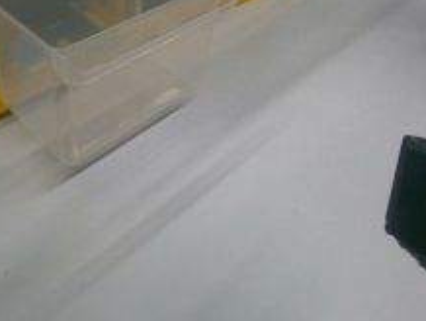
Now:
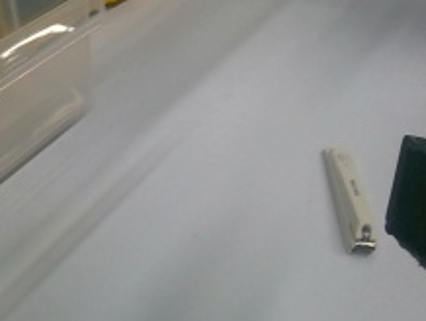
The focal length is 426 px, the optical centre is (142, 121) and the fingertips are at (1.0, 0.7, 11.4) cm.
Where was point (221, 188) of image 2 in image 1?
[313, 180]
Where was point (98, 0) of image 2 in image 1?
out of view
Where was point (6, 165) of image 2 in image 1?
[119, 135]
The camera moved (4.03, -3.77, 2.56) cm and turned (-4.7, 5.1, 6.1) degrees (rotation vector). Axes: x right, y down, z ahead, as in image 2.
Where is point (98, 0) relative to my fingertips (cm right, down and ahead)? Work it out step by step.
Match in image 1: out of view, so can't triangulate
Estimated depth ≈ 20.5 cm
Right of the camera = (x - centre x) · depth / focal length = (98 - 142) · 20.5 / 426 = -2.1 cm
Down from the camera = (y - centre y) · depth / focal length = (0 - 121) · 20.5 / 426 = -5.8 cm
From the fingertips = (right, down, depth) - fingertips = (-2.1, -5.8, 20.5) - (1.0, 0.7, 11.4) = (-3.1, -6.5, 9.1) cm
Between the fingers? no
